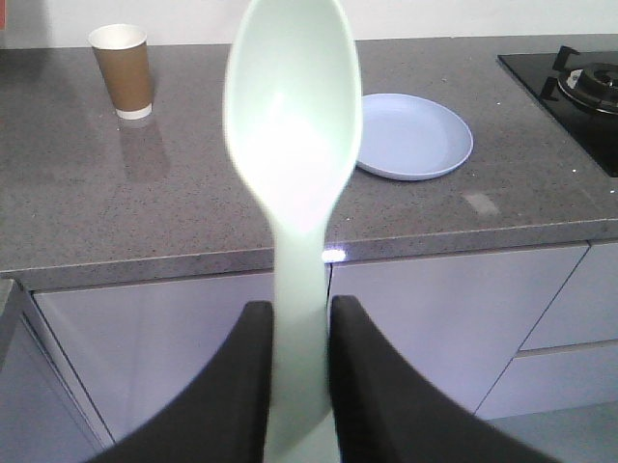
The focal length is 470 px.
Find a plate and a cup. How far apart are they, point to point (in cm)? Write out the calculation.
Plate: at (415, 139), depth ~ 78.7 cm
Cup: at (119, 43), depth ~ 76.9 cm
Offset across the image ~ 50.5 cm
Depth offset = 78.7 - 76.9 = 1.8 cm
Total distance = sqrt(offset across the image**2 + depth offset**2) = sqrt(50.5**2 + 1.8**2) = 50.5 cm
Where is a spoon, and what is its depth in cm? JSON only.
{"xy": [293, 118], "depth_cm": 15.4}
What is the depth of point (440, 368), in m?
0.95
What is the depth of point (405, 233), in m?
0.64
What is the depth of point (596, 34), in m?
1.14
